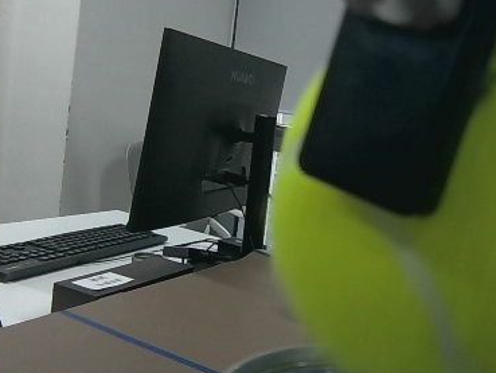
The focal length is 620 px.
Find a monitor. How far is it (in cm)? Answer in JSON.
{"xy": [215, 93], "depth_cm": 110.1}
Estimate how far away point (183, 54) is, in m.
0.972
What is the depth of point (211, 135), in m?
1.117
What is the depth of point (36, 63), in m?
2.188
